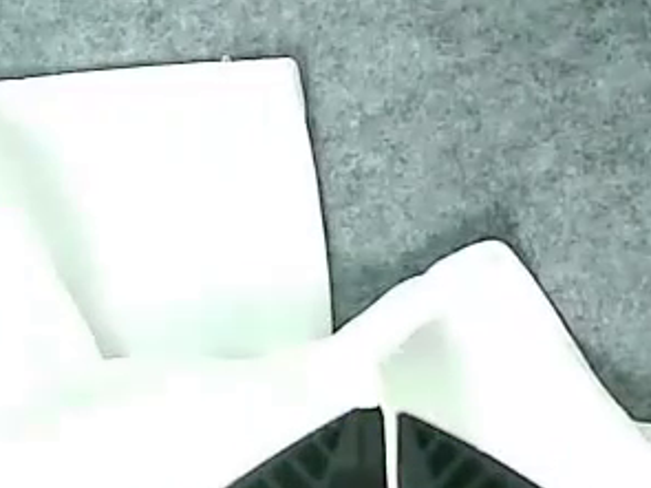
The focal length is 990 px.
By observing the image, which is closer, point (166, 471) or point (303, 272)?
point (166, 471)

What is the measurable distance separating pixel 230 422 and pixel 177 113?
0.078 m

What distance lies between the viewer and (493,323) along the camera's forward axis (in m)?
0.230

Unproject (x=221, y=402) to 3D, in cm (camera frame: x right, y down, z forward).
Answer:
(-2.2, 3.4, 21.5)

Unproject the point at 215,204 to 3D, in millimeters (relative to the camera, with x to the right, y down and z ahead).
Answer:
(-27, -10, 247)

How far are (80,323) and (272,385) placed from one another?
5.7 cm

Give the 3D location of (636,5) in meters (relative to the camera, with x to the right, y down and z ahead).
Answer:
(0.071, -0.054, 0.222)

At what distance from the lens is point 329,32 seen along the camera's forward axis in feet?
0.781

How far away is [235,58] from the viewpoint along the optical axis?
24.4 cm

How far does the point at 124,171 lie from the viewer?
0.823 feet

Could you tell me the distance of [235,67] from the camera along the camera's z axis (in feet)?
0.796

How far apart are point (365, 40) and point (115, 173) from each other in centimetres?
6.9

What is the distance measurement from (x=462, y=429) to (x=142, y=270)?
0.088 metres

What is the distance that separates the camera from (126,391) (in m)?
0.224

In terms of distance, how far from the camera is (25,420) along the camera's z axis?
227 mm

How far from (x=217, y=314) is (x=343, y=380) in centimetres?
5.3

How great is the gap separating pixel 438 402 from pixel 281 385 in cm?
4.0

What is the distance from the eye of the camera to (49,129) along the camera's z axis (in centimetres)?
25.3

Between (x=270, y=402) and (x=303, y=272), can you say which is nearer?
(x=270, y=402)

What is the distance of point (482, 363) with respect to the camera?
23.1cm
